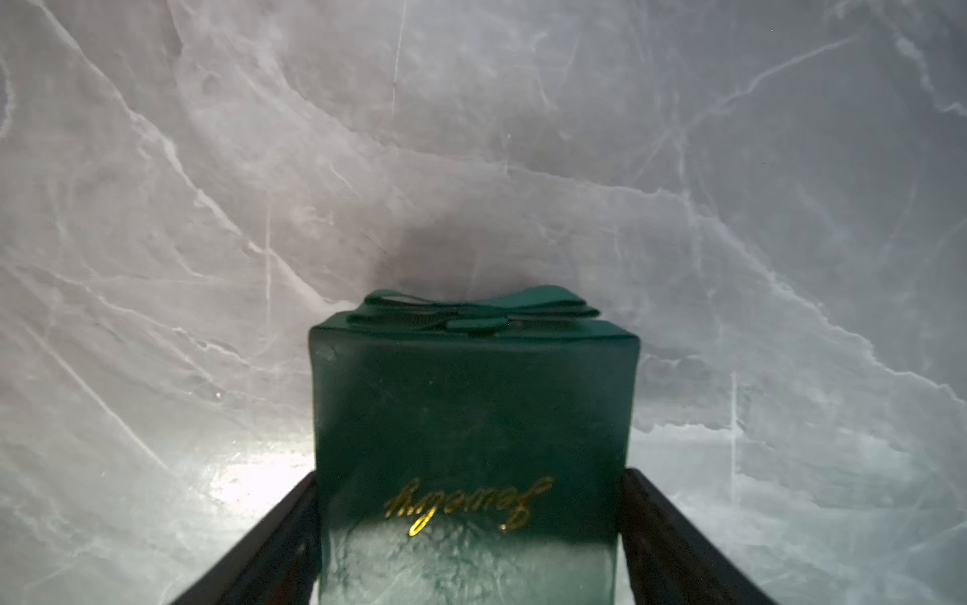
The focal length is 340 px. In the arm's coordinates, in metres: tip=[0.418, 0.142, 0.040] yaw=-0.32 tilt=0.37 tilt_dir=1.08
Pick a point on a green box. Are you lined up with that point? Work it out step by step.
Green box: pixel (470, 399)
Going straight down, the gripper lands at: (475, 488)
Error right in the image ≈ -0.002 m
Error up in the image ≈ 0.028 m
Image right, in the arm's axes = (cos(yaw), sin(yaw)) = (cos(-0.32), sin(-0.32)) = (0.949, -0.315)
Image up, in the arm's axes = (-sin(yaw), cos(yaw)) = (0.315, 0.949)
Move = error right · image right + error up · image up = -0.002 · (0.949, -0.315) + 0.028 · (0.315, 0.949) = (0.007, 0.027) m
New position = tip + move = (0.418, 0.142) + (0.007, 0.027) = (0.425, 0.169) m
Length of the move = √(0.007² + 0.027²) = 0.028 m
Lined up (within 0.02 m)? 0.028 ≥ 0.02, so no
